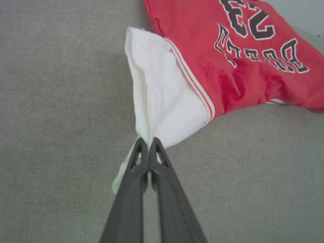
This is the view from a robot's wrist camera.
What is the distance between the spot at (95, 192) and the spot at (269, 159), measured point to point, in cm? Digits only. 23.7
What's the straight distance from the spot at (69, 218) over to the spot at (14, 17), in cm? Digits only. 25.0
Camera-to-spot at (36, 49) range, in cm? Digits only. 18.9
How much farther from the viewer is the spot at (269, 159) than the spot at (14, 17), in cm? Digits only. 6.3
